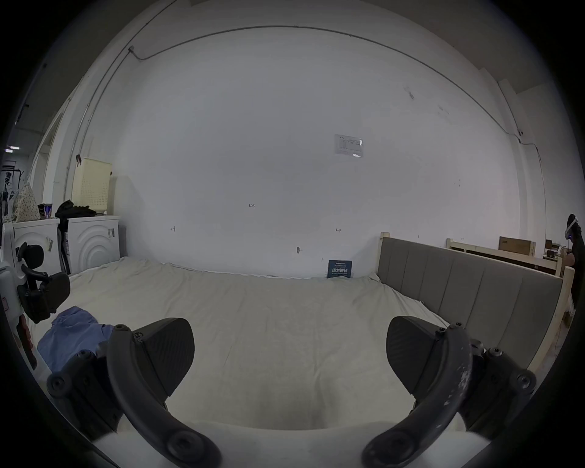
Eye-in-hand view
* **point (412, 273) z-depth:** 72.2 cm
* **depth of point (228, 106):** 106.2 cm
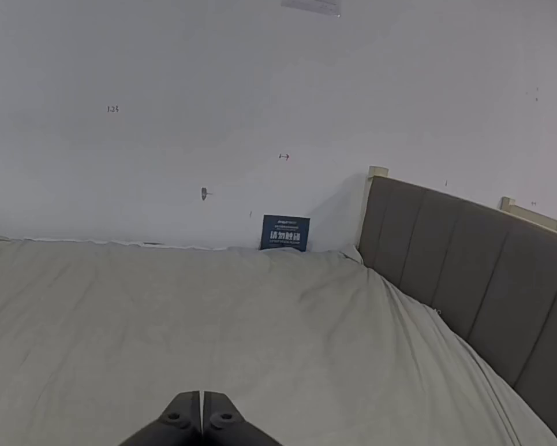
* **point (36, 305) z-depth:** 52.9 cm
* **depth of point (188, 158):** 108.5 cm
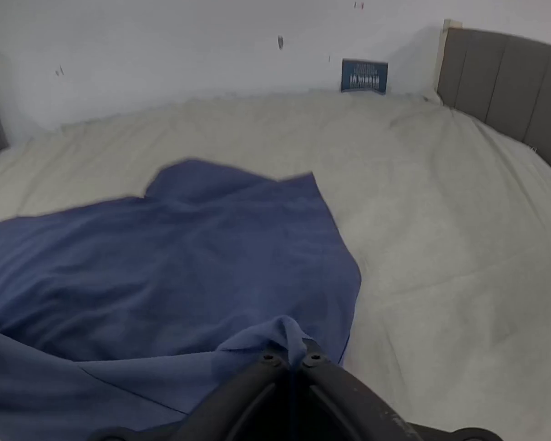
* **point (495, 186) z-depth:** 29.9 cm
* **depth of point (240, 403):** 6.1 cm
